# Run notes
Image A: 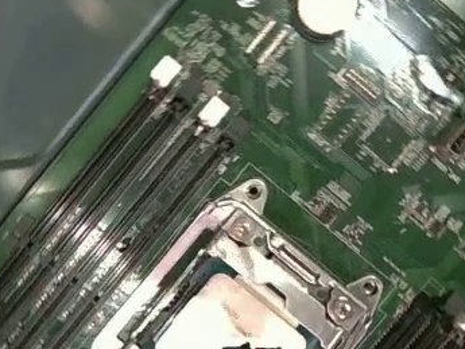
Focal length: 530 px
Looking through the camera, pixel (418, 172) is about 0.20 meters away.
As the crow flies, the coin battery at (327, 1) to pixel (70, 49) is 0.09 meters.
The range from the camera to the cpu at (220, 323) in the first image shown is 0.19 meters.
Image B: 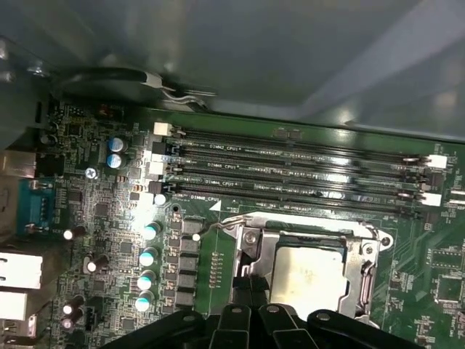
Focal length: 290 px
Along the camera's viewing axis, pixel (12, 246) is 0.14 meters out.
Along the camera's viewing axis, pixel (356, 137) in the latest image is 0.17 meters out.
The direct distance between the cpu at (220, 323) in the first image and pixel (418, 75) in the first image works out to 0.12 meters.
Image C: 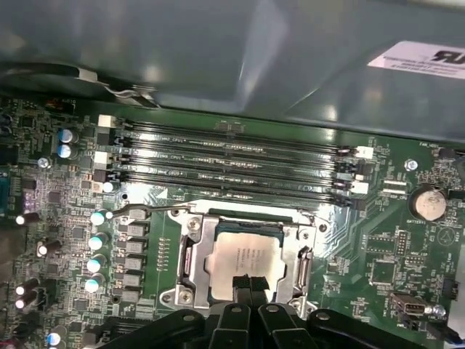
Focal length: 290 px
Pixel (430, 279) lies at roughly 0.19 meters from the camera.
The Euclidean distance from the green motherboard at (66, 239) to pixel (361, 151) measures 0.19 meters.
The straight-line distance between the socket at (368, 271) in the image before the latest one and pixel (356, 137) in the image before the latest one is 0.08 meters.
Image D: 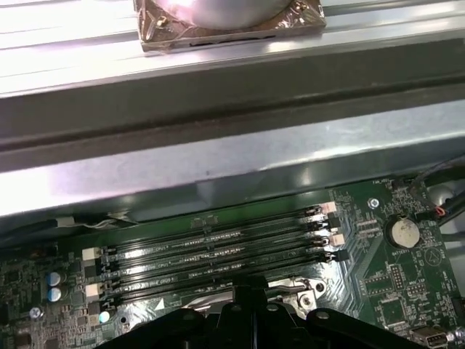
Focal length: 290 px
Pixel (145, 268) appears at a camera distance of 0.18 meters.
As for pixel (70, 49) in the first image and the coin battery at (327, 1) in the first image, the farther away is the coin battery at (327, 1) in the first image.
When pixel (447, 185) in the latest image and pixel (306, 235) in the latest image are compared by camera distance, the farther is pixel (447, 185) in the latest image.
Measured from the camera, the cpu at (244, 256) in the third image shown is 0.18 meters away.
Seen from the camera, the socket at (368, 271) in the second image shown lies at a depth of 0.17 meters.
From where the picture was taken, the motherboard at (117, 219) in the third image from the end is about 0.17 meters away.
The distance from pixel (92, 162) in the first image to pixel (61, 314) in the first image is 0.06 meters.
